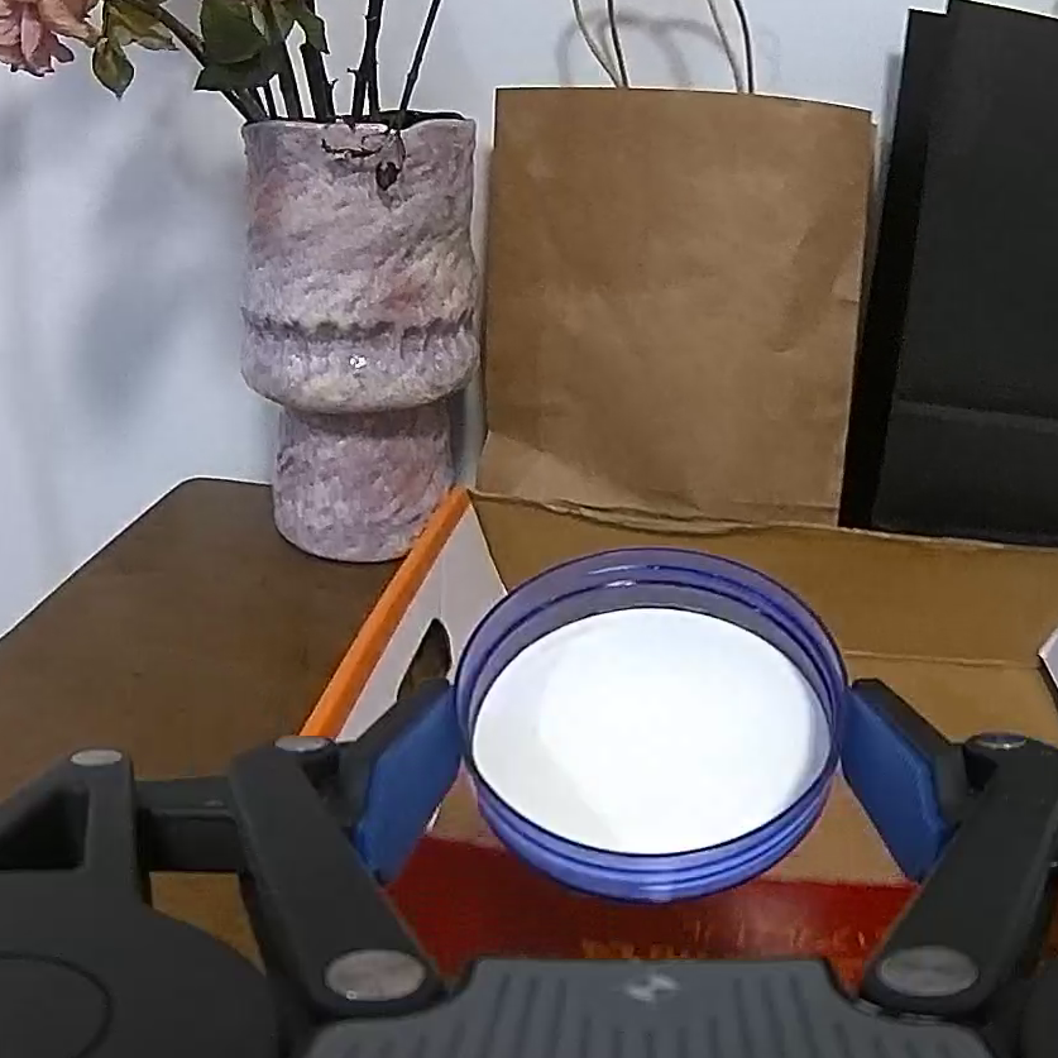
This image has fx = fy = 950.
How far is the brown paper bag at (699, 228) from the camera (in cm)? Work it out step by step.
Physical size ~ 20.6 cm
Edge pixels: (489, 208), (864, 244)
Size in pixels = sqrt((864 - 489)**2 + (244 - 208)**2) = 377 px
Distance = focal length * physical size / size in pixels = 950 * 20.6 / 377 = 51.9 cm
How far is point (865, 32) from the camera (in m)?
0.491
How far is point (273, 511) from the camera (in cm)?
55.9
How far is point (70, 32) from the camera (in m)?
0.331
